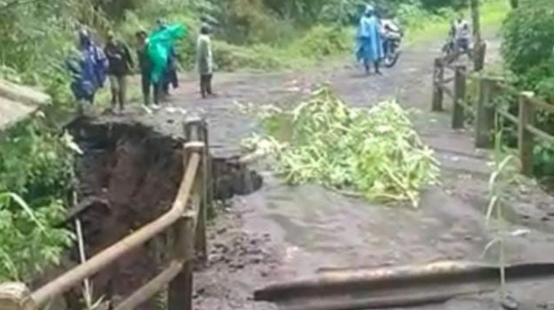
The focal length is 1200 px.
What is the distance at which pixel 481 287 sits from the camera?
6.78 metres

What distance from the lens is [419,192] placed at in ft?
31.7

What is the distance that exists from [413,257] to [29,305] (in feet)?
15.3

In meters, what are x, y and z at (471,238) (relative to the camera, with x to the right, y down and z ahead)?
(1.31, 0.56, 8.06)

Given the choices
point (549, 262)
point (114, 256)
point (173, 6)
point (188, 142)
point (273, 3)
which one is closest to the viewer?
point (114, 256)

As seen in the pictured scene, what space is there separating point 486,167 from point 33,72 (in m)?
4.27

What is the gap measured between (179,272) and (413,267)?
1595mm

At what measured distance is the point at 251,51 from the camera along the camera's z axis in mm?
23909

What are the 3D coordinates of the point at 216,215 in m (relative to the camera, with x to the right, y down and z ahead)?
(-0.44, 0.45, 8.88)

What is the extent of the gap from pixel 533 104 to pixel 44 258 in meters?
5.08

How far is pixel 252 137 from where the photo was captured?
1215 centimetres

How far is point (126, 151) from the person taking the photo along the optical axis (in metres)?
13.4

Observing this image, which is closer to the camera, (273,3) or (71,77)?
(71,77)

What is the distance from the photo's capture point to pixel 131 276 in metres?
9.60

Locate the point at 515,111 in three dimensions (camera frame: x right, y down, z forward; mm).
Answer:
(2399, -436, 12041)

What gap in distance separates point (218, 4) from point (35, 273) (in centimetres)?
1896

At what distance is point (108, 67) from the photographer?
15.0 metres

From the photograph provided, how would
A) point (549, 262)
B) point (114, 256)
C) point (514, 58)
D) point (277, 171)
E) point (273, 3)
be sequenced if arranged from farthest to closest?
point (273, 3), point (514, 58), point (277, 171), point (549, 262), point (114, 256)

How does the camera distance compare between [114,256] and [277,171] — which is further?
[277,171]

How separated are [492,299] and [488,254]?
3.06 ft

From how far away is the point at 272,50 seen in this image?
24472 mm

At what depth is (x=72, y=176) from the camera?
10819 millimetres

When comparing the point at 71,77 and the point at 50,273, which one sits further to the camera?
the point at 71,77
